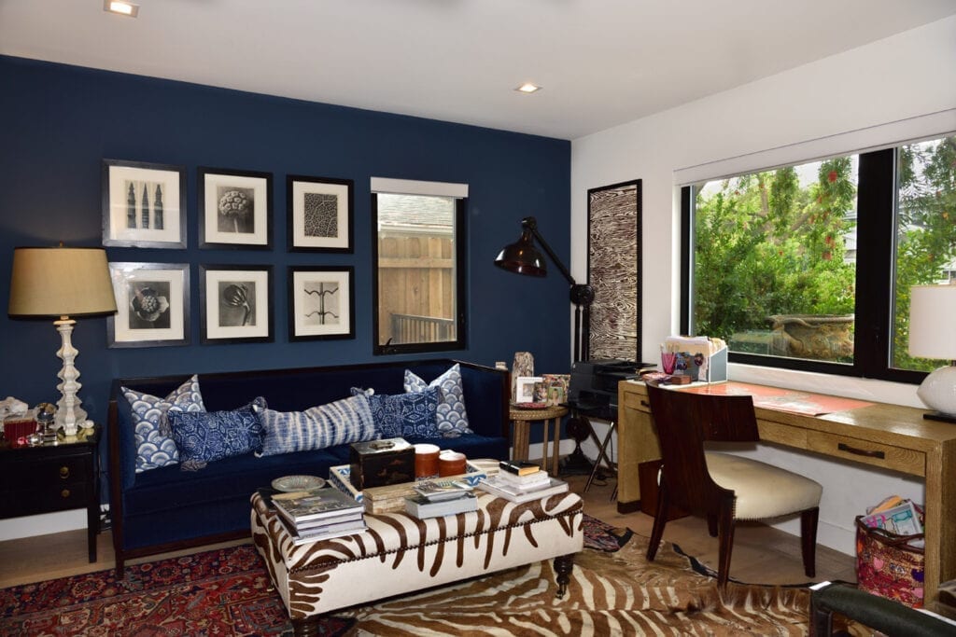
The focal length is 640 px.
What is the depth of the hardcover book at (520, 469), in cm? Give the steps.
Edge pixels: (499, 468), (540, 469)
Real span ≈ 17.3 cm
Apparent span = sqrt((540 - 499)^2 + (469 - 468)^2) = 41 px
Depth = focal length * real span / apparent span = 640 * 17.3 / 41 = 270.0 cm
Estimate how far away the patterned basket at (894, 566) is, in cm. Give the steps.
Edge pixels: (857, 517), (921, 606)
Real span ≈ 43.3 cm
Apparent span = sqrt((921 - 857)^2 + (606 - 517)^2) = 110 px
Depth = focal length * real span / apparent span = 640 * 43.3 / 110 = 251.9 cm
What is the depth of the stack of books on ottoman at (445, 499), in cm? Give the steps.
Edge pixels: (404, 506), (476, 496)
Real span ≈ 27.2 cm
Apparent span = sqrt((476 - 404)^2 + (506 - 496)^2) = 73 px
Depth = focal length * real span / apparent span = 640 * 27.2 / 73 = 238.5 cm
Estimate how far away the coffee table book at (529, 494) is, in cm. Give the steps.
Edge pixels: (477, 488), (568, 488)
Real span ≈ 37.0 cm
Apparent span = 568 - 477 = 91 px
Depth = focal length * real span / apparent span = 640 * 37.0 / 91 = 260.2 cm
